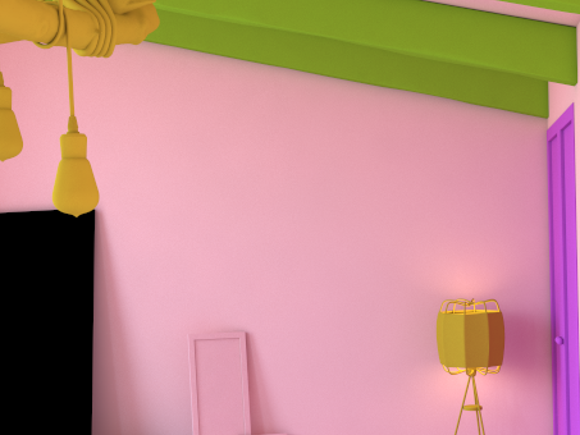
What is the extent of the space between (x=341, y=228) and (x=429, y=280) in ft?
2.30

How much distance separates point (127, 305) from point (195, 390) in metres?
0.83

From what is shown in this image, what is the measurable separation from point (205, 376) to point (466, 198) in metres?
2.17

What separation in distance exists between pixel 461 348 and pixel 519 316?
2.17 feet

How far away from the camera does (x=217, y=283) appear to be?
26.6 ft

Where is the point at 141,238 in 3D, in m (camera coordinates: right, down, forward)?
(-1.08, 0.15, 8.19)

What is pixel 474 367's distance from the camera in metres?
7.51

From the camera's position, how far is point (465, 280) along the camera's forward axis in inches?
310

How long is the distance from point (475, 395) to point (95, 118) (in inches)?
131

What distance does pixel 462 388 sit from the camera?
7.87 metres

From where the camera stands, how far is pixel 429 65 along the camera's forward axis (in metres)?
7.80

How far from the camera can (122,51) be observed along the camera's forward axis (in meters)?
8.22

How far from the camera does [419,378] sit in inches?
311

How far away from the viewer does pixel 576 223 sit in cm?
614

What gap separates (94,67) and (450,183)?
2.67 metres

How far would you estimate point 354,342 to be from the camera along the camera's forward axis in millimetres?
7971

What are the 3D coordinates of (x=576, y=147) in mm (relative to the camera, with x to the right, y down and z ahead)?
(1460, -350, 6067)

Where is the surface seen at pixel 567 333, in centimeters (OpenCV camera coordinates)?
(163, 69, 688)
